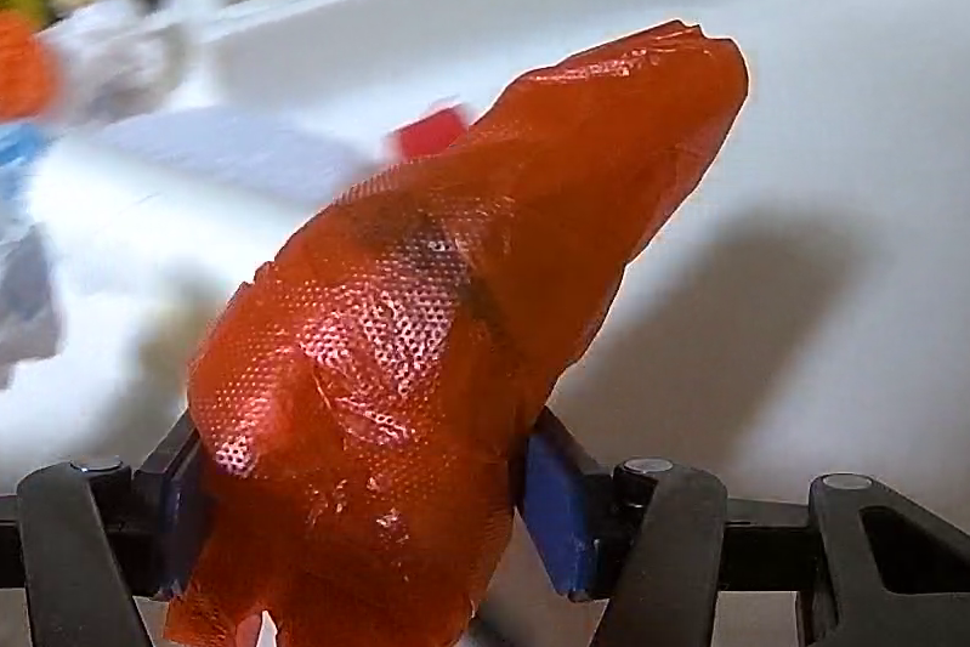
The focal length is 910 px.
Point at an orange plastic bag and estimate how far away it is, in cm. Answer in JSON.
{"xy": [431, 315], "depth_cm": 12.0}
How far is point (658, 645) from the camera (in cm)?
6.1
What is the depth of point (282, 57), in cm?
38.2
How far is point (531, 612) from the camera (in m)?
0.210
